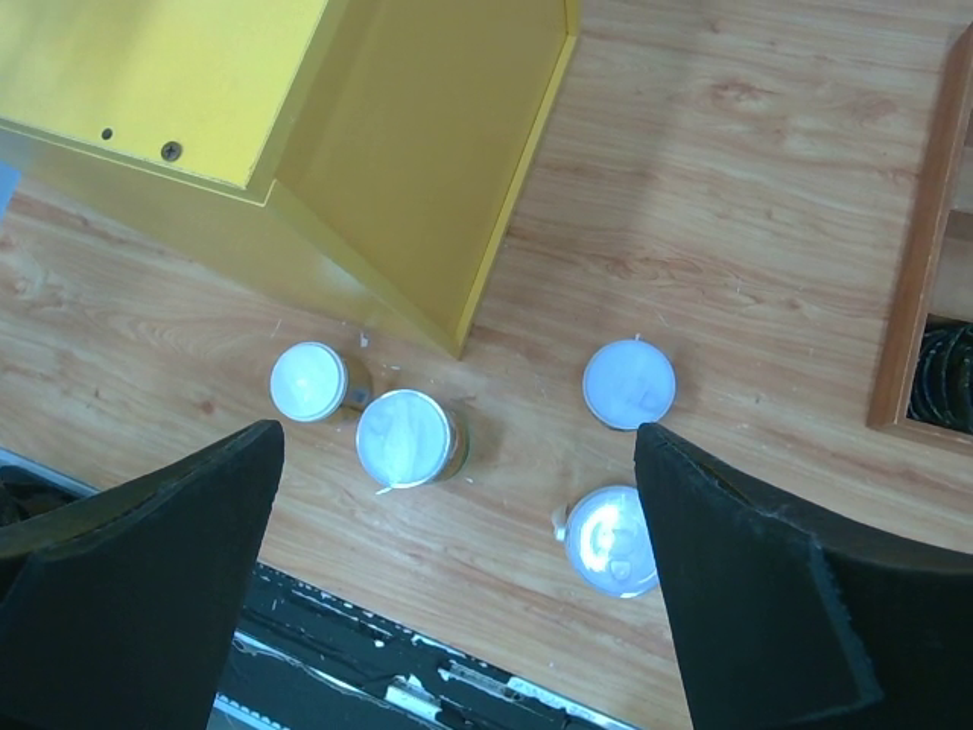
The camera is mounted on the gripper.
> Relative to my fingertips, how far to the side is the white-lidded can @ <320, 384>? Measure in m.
0.127 m to the left.
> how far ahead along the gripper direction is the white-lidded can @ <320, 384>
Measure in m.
0.220 m.
